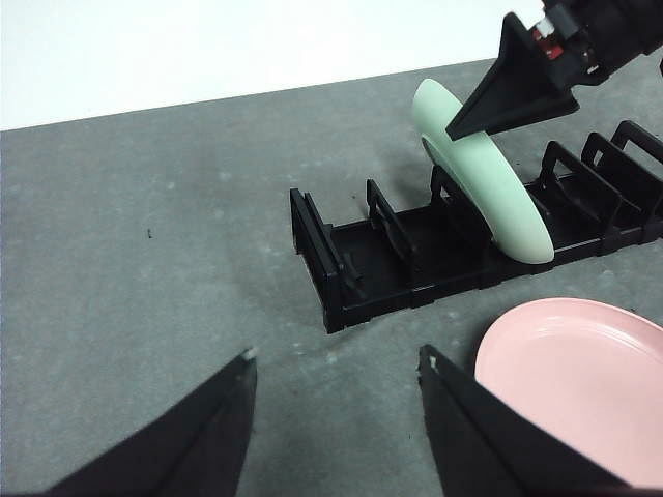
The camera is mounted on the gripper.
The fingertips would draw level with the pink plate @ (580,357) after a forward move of twenty-four centimetres.
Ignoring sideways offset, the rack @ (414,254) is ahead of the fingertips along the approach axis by twenty-eight centimetres.
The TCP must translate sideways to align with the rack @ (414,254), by six centimetres to the right.
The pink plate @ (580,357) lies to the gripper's right.
